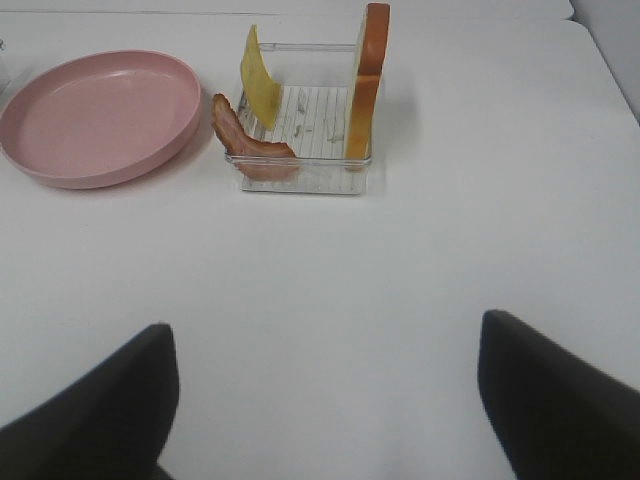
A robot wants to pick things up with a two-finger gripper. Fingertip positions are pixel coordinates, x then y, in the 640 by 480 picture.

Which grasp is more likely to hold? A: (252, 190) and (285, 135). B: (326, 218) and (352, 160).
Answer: A

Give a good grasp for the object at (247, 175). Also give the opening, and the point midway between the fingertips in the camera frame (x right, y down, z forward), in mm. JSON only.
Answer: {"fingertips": [[269, 198], [300, 148]], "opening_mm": 72, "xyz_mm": [-33, -47, 475]}

